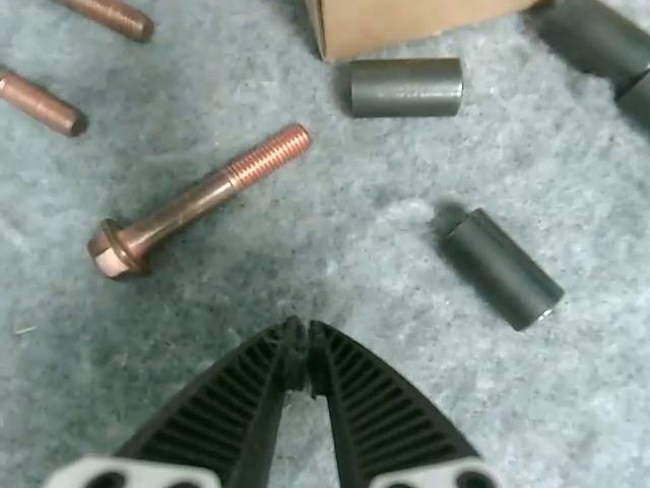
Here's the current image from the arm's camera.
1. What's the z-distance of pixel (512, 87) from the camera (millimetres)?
154 millimetres
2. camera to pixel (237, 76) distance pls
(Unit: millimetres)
159 millimetres
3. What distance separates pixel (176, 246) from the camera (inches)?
5.8 inches
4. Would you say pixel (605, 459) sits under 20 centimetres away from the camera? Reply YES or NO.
YES
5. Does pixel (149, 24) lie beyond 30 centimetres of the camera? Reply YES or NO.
NO
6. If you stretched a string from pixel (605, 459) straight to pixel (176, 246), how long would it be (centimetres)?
14.4 centimetres
